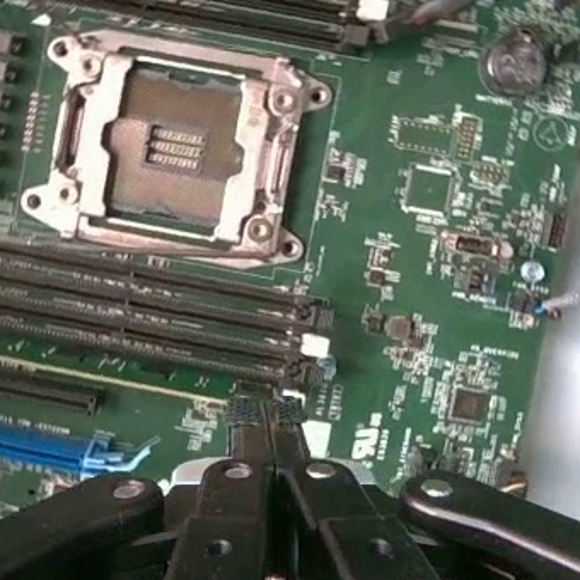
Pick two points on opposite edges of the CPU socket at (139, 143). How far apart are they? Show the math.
True size: about 8.4 cm
Opposite edges: (57, 130), (291, 169)
Size in the image = sqrt((291 - 57)^2 + (169 - 130)^2) = 237 px
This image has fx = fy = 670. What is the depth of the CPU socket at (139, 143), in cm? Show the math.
Distance from the camera = focal length * true size / size in the image = 670 * 8.4 / 237 = 23.7 cm
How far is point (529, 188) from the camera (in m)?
0.241
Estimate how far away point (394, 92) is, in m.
0.242
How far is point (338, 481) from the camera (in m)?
0.103
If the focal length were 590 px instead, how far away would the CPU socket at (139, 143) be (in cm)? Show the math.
Distance from the camera = focal length * true size / size in the image = 590 * 8.4 / 237 = 20.9 cm
